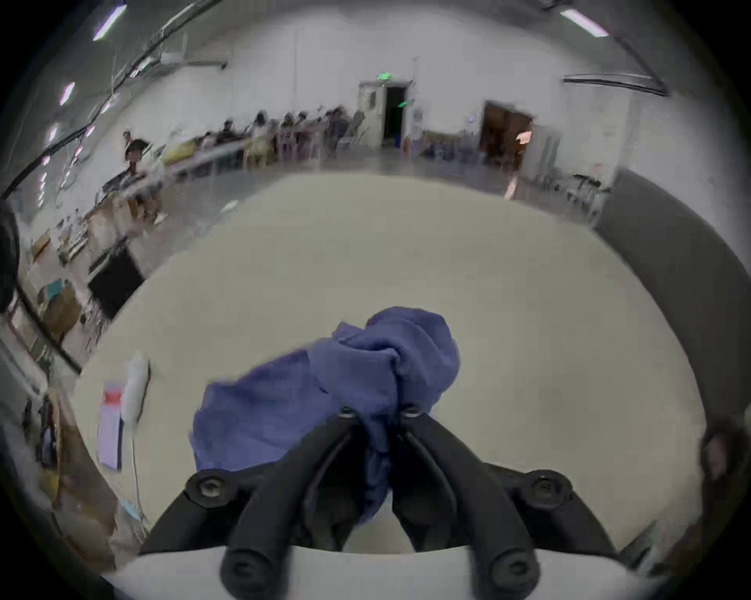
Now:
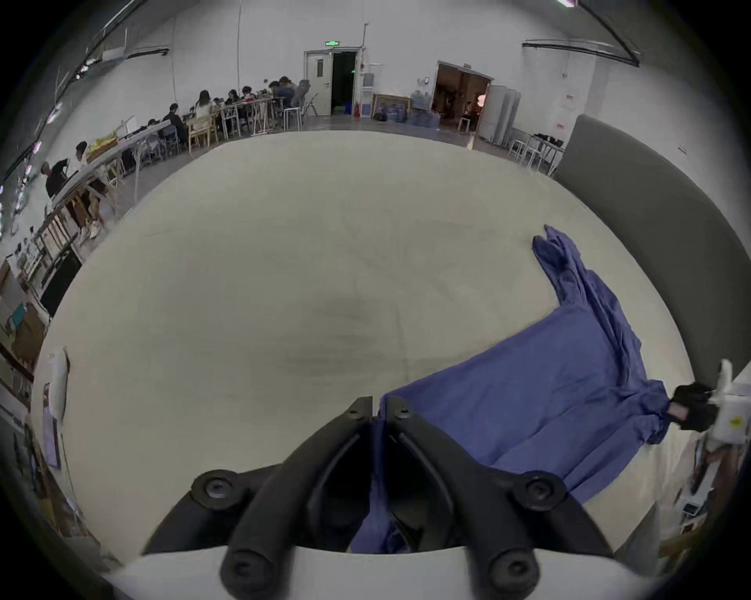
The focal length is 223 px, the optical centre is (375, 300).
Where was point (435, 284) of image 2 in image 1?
[509, 347]
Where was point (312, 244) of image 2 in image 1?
[419, 306]
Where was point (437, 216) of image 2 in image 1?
[506, 286]
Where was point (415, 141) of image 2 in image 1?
[475, 195]
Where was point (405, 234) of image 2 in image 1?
[486, 303]
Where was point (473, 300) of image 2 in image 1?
[533, 360]
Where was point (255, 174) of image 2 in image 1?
[344, 221]
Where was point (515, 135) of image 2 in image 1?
[556, 176]
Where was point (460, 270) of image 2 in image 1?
[525, 336]
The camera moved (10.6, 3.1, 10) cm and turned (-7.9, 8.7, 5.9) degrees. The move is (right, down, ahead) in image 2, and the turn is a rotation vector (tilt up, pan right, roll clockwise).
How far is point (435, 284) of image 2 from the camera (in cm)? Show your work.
In image 1: (509, 347)
Lens distortion: too large to triangulate
Depth by eye ~ 27.4 cm
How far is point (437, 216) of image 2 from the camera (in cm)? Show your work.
In image 1: (506, 286)
Lens distortion: too large to triangulate
Depth by eye ~ 38.2 cm
